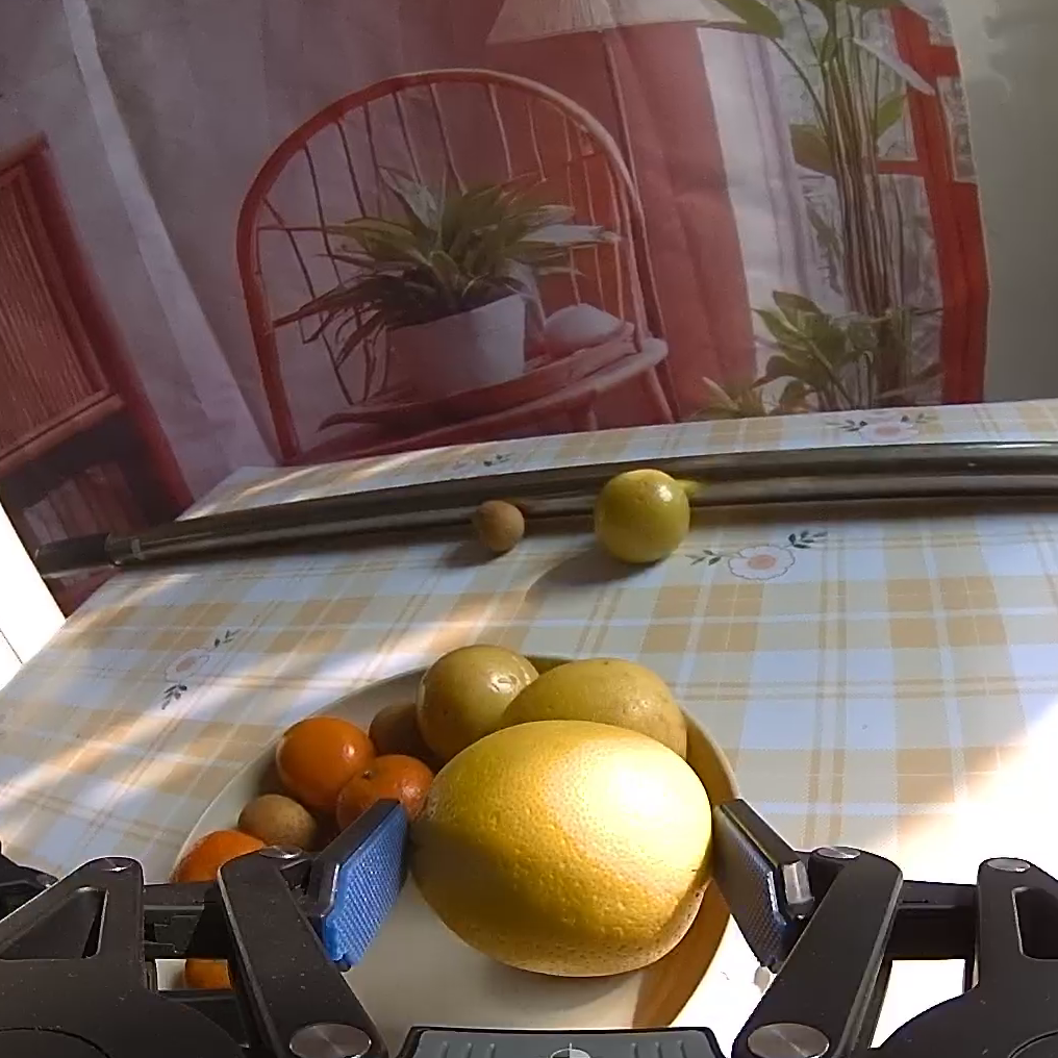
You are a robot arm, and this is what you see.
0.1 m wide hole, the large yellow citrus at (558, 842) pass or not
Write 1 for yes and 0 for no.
1
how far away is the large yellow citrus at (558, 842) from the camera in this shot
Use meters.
Looks like 0.123 m.
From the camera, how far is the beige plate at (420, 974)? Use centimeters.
I'd say 21.8 cm.
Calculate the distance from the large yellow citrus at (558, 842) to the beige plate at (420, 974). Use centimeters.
I'd say 12.6 cm.
